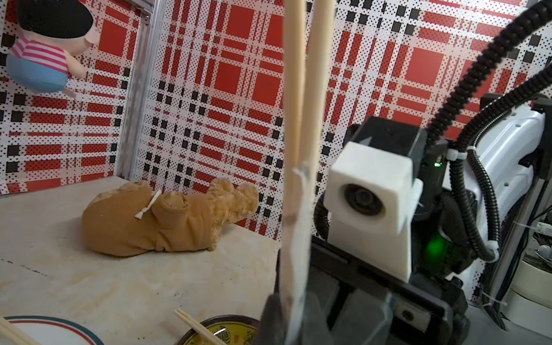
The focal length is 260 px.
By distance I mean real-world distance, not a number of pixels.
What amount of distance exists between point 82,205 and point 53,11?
0.343m

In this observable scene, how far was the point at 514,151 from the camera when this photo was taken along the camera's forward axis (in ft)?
0.989

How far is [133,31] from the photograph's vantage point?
71.8cm

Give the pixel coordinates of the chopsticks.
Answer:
(320, 47)

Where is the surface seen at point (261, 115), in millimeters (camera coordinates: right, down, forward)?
(-37, -147, 721)

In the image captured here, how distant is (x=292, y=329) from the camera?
78mm

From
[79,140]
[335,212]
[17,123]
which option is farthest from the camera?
[79,140]

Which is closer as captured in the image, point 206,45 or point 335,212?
point 335,212

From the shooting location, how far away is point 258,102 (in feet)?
2.353

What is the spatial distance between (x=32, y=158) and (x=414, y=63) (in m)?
0.888

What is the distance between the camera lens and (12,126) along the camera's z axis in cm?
55.8

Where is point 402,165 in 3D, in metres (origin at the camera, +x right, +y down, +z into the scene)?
(0.053, -0.003, 0.108)

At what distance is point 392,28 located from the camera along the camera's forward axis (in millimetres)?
604

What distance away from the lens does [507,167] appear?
12.00 inches

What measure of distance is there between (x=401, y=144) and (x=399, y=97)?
1.919 ft

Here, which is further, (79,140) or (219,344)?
(79,140)

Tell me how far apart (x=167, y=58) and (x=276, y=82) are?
33.1 centimetres

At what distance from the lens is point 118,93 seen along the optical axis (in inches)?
29.30
